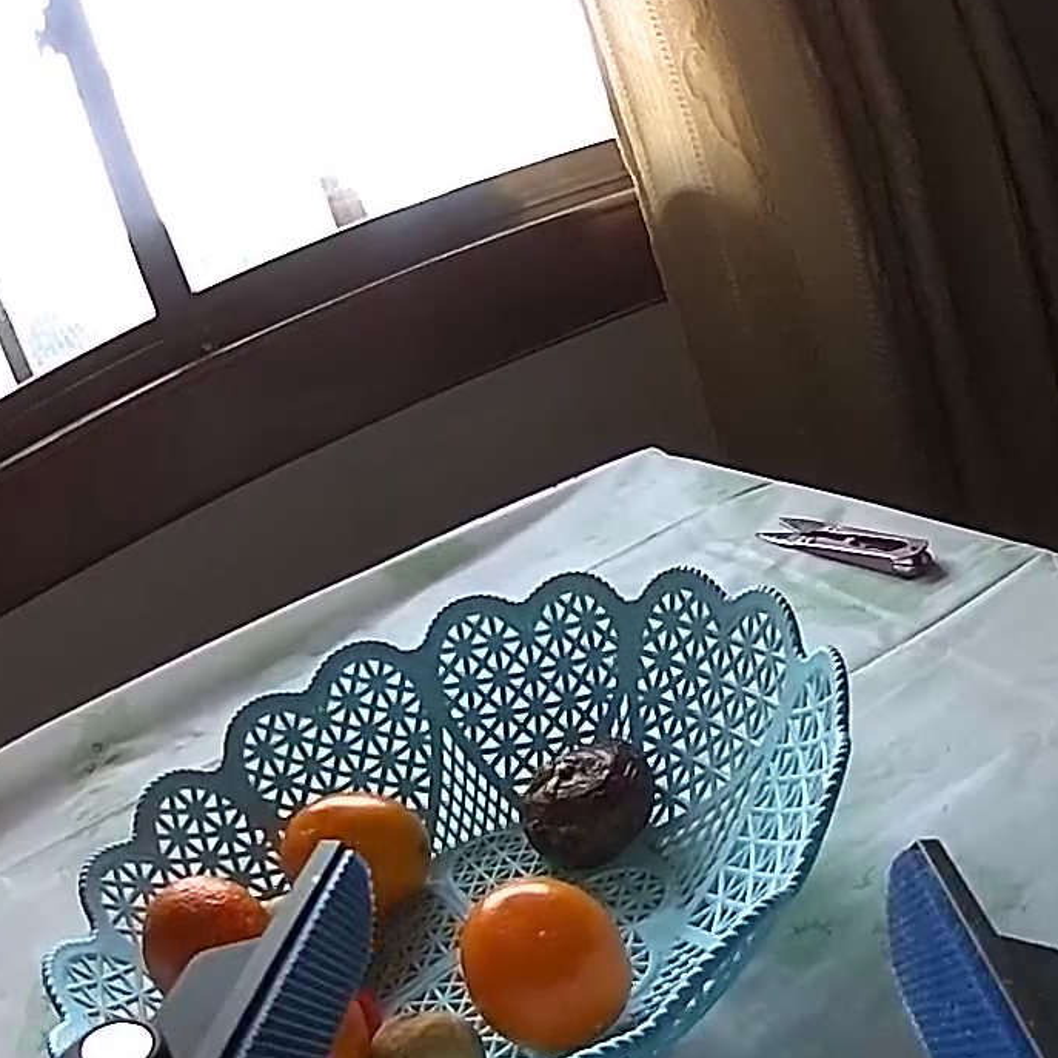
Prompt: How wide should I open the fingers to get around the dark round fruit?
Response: ~38 mm

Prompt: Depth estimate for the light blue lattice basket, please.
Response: ~274 mm

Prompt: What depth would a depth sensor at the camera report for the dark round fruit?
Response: ~253 mm

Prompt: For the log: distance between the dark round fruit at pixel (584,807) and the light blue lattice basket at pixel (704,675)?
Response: ~53 mm

